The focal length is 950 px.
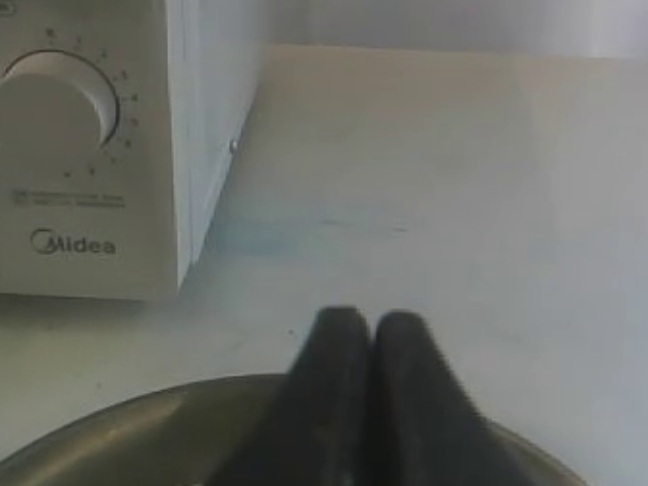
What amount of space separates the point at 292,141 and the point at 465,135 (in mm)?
114

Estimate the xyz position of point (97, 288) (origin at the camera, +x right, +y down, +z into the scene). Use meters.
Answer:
(-0.097, 0.019, 0.419)

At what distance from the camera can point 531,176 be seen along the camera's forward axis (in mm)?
572

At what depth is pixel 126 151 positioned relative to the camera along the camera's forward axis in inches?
15.05

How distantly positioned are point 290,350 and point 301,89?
29.6 centimetres

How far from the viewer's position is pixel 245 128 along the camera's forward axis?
0.627 m

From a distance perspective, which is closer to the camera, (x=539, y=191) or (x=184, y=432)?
(x=184, y=432)

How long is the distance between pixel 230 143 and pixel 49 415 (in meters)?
0.201

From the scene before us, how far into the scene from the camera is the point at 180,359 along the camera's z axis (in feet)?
1.395

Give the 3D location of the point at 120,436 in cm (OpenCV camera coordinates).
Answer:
(-7.2, 6.8, 35.2)

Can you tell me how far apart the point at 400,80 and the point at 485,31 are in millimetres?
126

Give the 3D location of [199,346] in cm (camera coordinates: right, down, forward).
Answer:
(-5.5, 4.5, 43.3)

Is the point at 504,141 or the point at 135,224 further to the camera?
the point at 504,141

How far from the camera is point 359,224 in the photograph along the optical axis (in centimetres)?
52.3

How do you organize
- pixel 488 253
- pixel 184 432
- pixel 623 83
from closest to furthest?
pixel 184 432
pixel 488 253
pixel 623 83

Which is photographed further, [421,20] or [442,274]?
[421,20]

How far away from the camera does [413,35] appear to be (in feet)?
2.589

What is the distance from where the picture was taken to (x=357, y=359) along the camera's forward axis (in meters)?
0.103

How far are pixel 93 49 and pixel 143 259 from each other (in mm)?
96

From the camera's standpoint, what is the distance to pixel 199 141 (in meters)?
0.445

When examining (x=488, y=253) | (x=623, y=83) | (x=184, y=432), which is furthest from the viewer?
(x=623, y=83)

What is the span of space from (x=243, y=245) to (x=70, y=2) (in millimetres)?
187

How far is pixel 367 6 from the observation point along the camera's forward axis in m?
0.778
